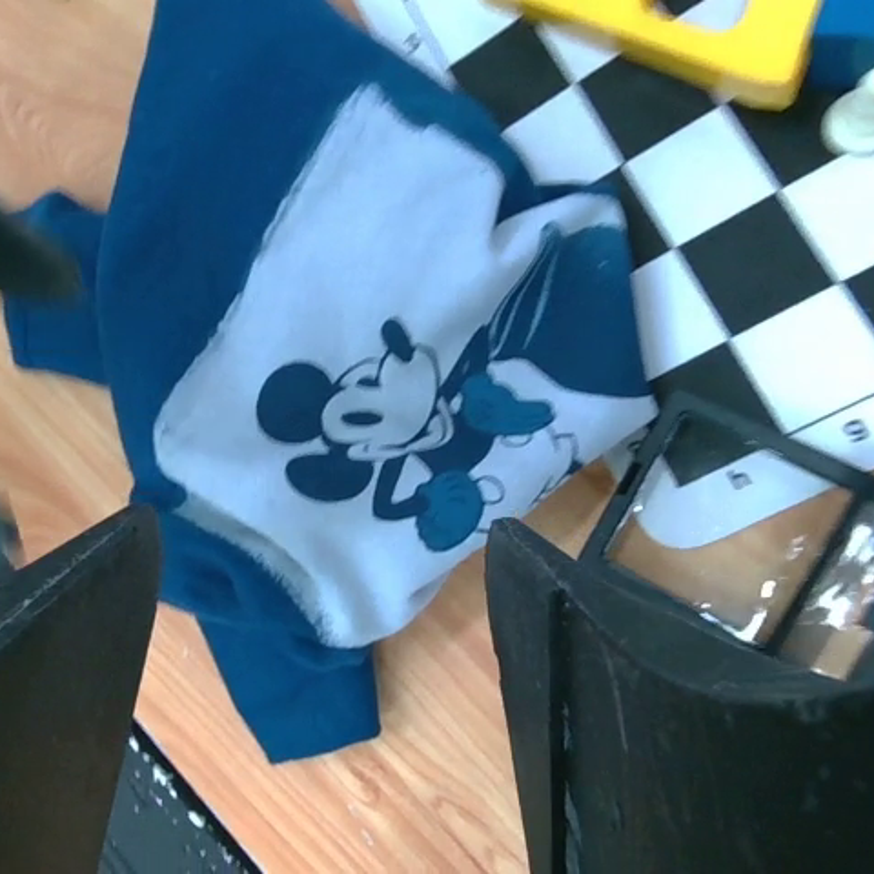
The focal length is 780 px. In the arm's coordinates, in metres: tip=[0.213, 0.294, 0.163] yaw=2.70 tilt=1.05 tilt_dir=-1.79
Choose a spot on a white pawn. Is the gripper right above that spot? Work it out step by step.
White pawn: pixel (860, 128)
Where the gripper would land: (440, 531)
Error right in the image ≈ 0.128 m
Error up in the image ≈ 0.126 m
Image right, in the arm's axes = (cos(yaw), sin(yaw)) = (cos(2.70), sin(2.70)) = (-0.904, 0.427)
Image up, in the arm's axes = (-sin(yaw), cos(yaw)) = (-0.427, -0.904)
Move = error right × image right + error up × image up = 0.128 × (-0.904, 0.427) + 0.126 × (-0.427, -0.904) = (-0.170, -0.059) m
New position = tip + move = (0.213, 0.294) + (-0.170, -0.059) = (0.043, 0.235) m
Length of the move = √((-0.170)² + (-0.059)²) = 0.180 m
Lined up (within 0.02 m)? 0.180 ≥ 0.02, so no
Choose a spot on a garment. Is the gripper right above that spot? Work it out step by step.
Garment: pixel (350, 323)
Where the gripper would land: (440, 531)
Error right in the image ≈ -0.031 m
Error up in the image ≈ 0.067 m
Image right, in the arm's axes = (cos(yaw), sin(yaw)) = (cos(2.70), sin(2.70)) = (-0.904, 0.427)
Image up, in the arm's axes = (-sin(yaw), cos(yaw)) = (-0.427, -0.904)
Move = error right × image right + error up × image up = -0.031 × (-0.904, 0.427) + 0.067 × (-0.427, -0.904) = (-0.001, -0.074) m
New position = tip + move = (0.213, 0.294) + (-0.001, -0.074) = (0.212, 0.220) m
Length of the move = √((-0.001)² + (-0.074)²) = 0.074 m
Lined up (within 0.02 m)? 0.074 ≥ 0.02, so no
